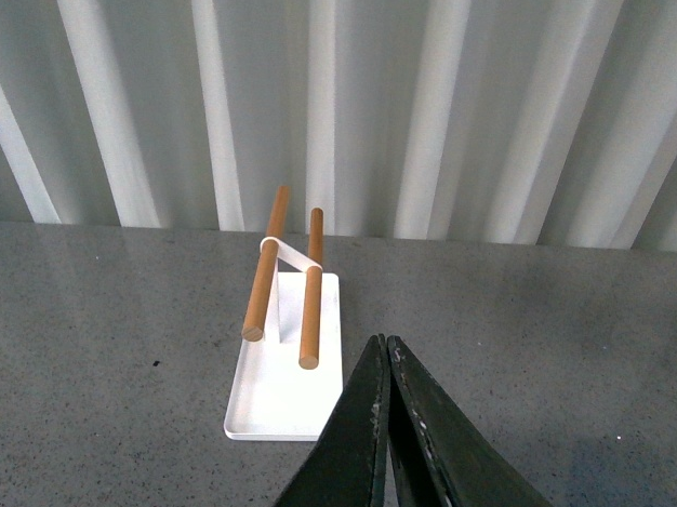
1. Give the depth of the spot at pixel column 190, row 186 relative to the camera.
685 mm
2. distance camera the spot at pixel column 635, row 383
457 mm
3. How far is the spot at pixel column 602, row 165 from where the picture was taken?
637 mm
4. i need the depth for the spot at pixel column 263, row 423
386 mm
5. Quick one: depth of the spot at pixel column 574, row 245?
716 mm
